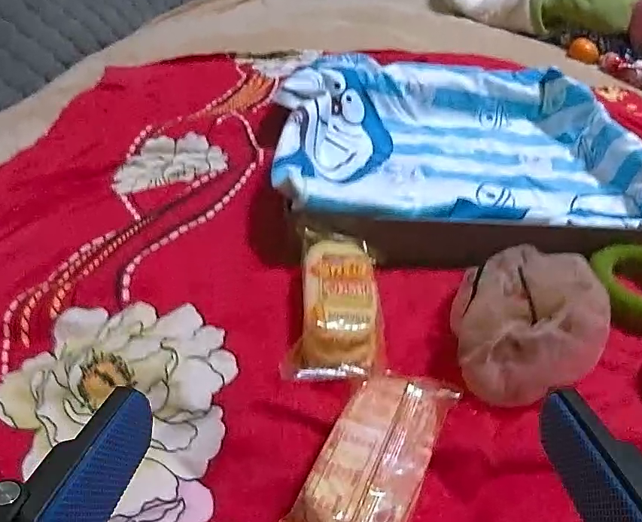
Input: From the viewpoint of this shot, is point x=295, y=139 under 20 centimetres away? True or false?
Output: False
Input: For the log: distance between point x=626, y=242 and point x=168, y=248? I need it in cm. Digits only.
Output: 31.2
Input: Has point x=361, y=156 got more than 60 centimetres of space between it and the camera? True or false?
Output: False
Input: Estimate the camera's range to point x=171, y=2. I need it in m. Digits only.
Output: 1.032
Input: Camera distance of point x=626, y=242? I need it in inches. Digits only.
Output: 11.0
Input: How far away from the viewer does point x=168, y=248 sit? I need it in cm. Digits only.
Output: 28.2
